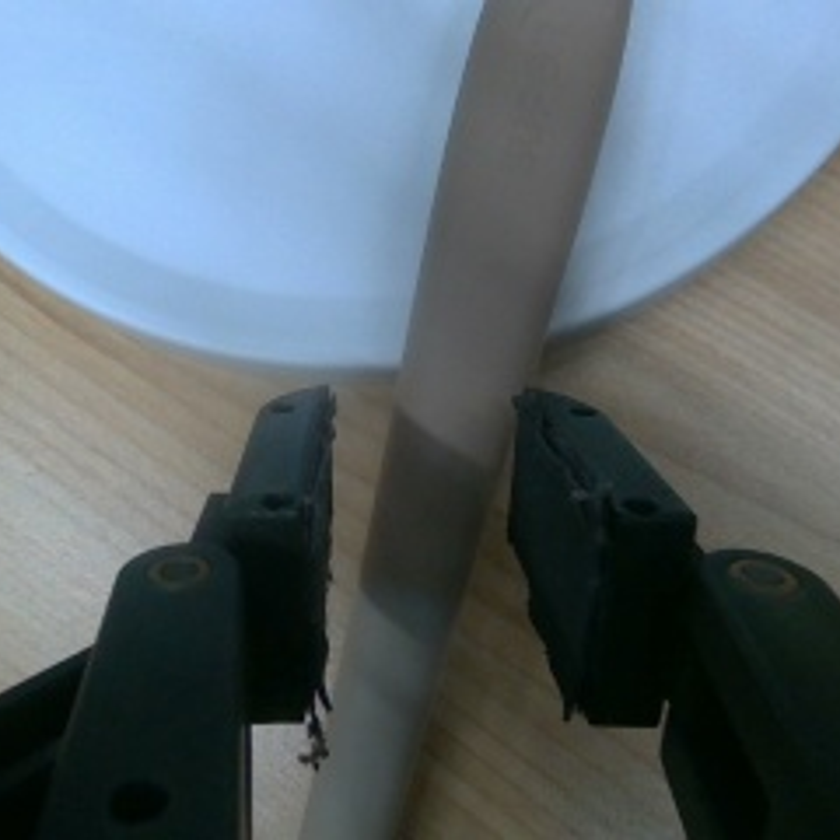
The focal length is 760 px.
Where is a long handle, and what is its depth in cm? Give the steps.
Location: (484, 299)
Opposite edges: (392, 400), (510, 431)
Size in the image = √((510 − 392)² + (431 − 400)²) = 122 px
Actual size ≈ 1.5 cm
Distance = focal length × actual size / size in the image = 760 × 1.5 / 122 = 9.3 cm
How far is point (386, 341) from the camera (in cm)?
12.8
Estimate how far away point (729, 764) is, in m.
0.064
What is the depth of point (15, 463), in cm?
14.3
